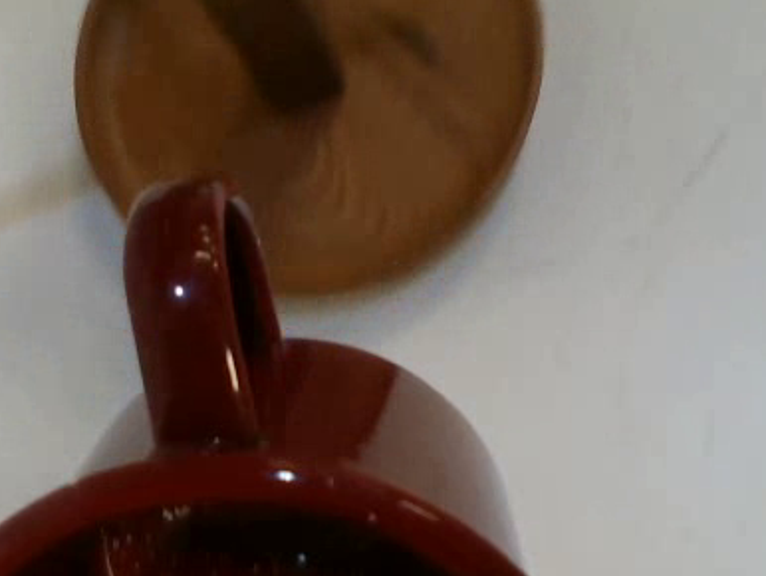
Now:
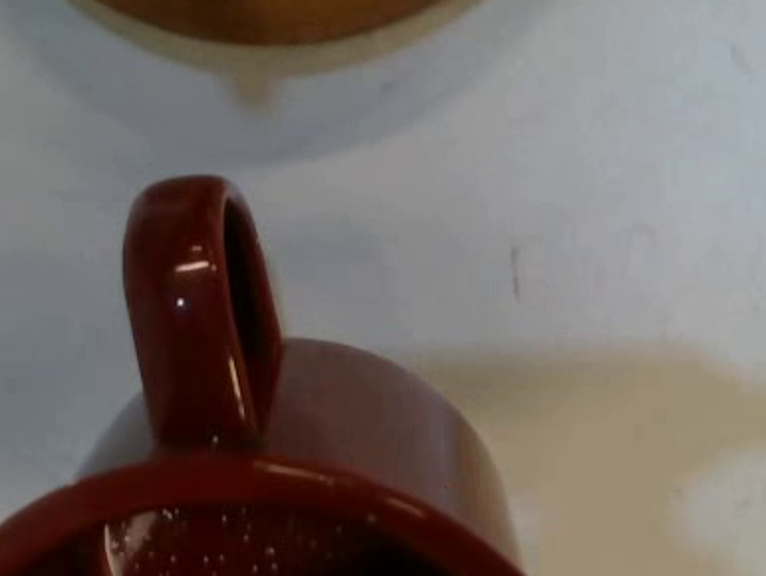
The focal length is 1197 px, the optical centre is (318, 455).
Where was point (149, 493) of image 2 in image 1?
moved
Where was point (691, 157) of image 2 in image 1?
[523, 406]
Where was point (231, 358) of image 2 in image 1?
moved
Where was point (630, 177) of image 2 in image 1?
[482, 412]
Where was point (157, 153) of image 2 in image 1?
hidden
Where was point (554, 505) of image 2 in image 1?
out of view
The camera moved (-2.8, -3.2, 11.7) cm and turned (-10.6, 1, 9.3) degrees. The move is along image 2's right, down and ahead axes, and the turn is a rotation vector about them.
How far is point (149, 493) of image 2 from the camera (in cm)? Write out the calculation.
In image 1: it moved, so can't triangulate
Depth by eye ~ 12.9 cm
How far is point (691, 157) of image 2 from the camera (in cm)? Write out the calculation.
In image 1: (523, 406)
Lens distortion: small
With the camera's turn undone = (523, 406) rotated by (10.6, -1, -9.3) degrees = (478, 149)
Shift in x = 478 - 691 = -213 px
Pixels from centre = 478 - 318 = 160 px
Depth = (focal length * move right - pixels from centre * move ahead) / shift = (1197 * (-2.8) - 160 * 11.7) / (-213) = (-3351.6 - 1872) / (-213) = -5223.6 / (-213) = 24.5 cm
